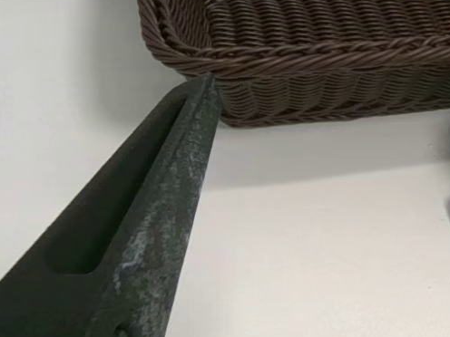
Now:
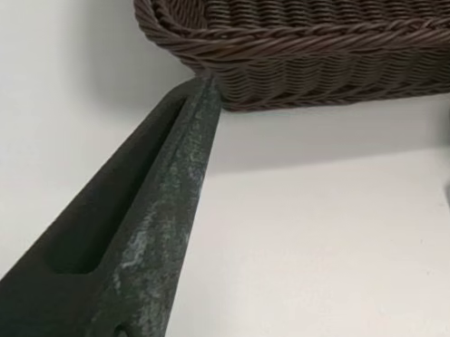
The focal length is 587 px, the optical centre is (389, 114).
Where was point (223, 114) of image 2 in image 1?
[224, 122]
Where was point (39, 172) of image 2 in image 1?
[47, 188]
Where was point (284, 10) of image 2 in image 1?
[287, 27]
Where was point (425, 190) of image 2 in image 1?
[425, 205]
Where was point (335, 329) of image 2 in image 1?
out of view
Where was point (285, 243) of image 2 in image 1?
[288, 257]
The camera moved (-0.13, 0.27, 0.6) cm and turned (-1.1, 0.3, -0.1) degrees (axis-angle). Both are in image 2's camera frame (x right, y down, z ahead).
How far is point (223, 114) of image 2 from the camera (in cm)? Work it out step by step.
Same point in image 1: (224, 122)
Lens distortion: small
With the camera's turn undone = (224, 122) rotated by (1.1, -0.3, 0.1) degrees = (221, 110)
Disparity in y = 110 − 114 = -4 px, too small to triangulate
Depth ≈ 40.0 cm
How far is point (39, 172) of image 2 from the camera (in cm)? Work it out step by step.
Same point in image 1: (47, 188)
Lens distortion: small
With the camera's turn undone = (47, 188) rotated by (1.1, -0.3, 0.1) degrees = (44, 176)
Disparity in x = 44 − 39 = 5 px, too small to triangulate
Depth ≈ 35.2 cm
